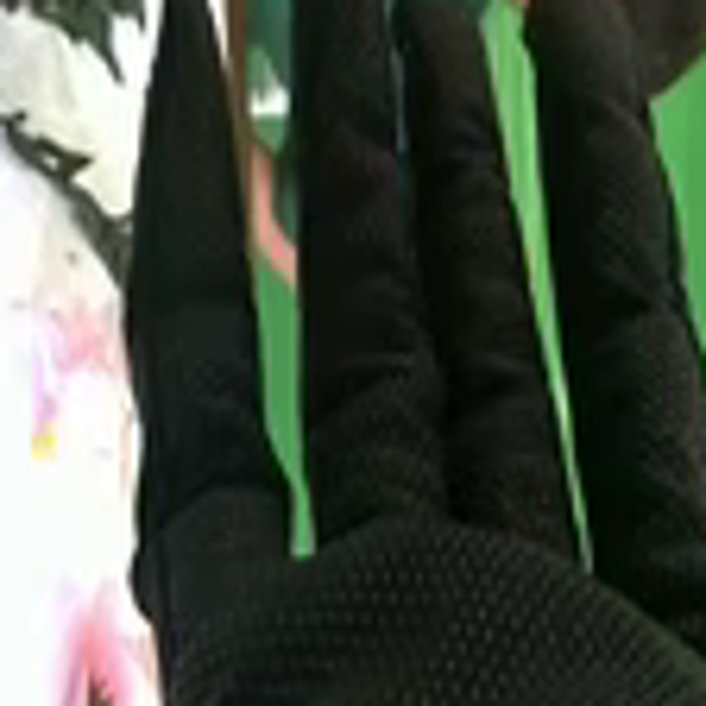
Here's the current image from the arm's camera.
[request] Given 70 centimetres, is the spot at pixel [110, 135] nearer the camera than that?
[reply] yes
[request] What is the distance between the camera and the pink flower at [97, 696] (centimeters)?
[reply] Roughly 30.2 centimetres from the viewpoint.
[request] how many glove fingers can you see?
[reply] Four
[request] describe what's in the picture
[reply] A close-up of a dark textured glove with its fingers pointing up, over a bright green surface on the right and a white floral-patterned one on the left.
[request] Depth to the spot at [22, 135], please. Give it in centimeters.
[reply] Depth: 24.4 centimetres.
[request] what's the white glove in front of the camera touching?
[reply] The glove is black, not white, and it's not clear what it's touching.
